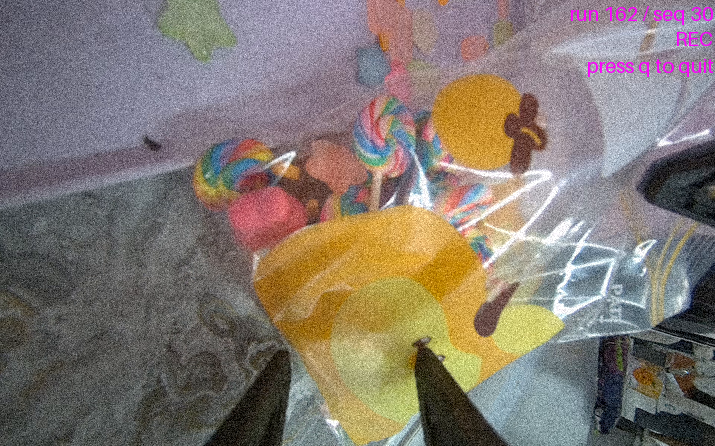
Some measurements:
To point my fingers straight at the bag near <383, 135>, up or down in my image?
Up
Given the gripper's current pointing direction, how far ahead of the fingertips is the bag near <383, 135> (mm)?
17 millimetres
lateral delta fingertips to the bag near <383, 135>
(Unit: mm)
9 millimetres to the right
